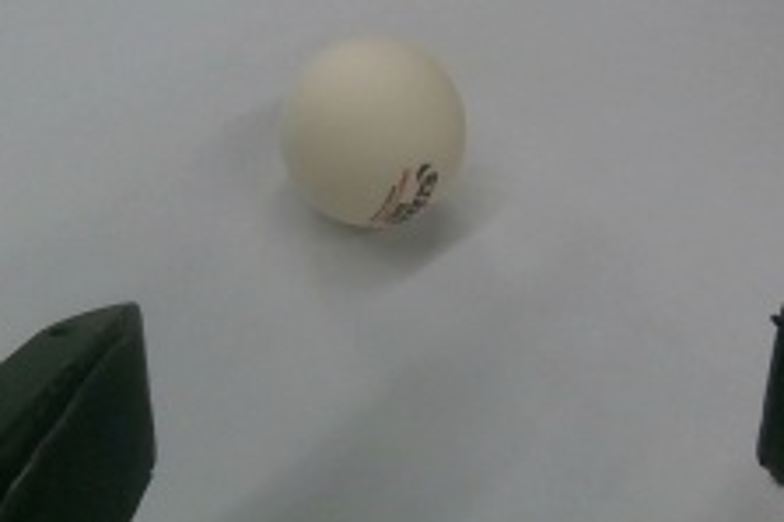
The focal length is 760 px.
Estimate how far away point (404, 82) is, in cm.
15.0
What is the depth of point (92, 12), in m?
0.208
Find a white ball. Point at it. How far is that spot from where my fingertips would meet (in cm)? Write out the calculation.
Where the fingertips would meet: pixel (446, 345), depth ~ 11.4 cm
White ball: pixel (372, 110), depth ~ 14.9 cm
Ahead = object depth - fingertip depth = 14.9 - 11.4 = 3.5 cm
Right of the fingertips ~ -1.1 cm
Down from the fingertips ~ -4.4 cm
Distance = sqrt(ahead**2 + right**2 + down**2) = sqrt(3.5**2 + (-1.1)**2 + (-4.4)**2) = 5.7 cm
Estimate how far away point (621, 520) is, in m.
0.145
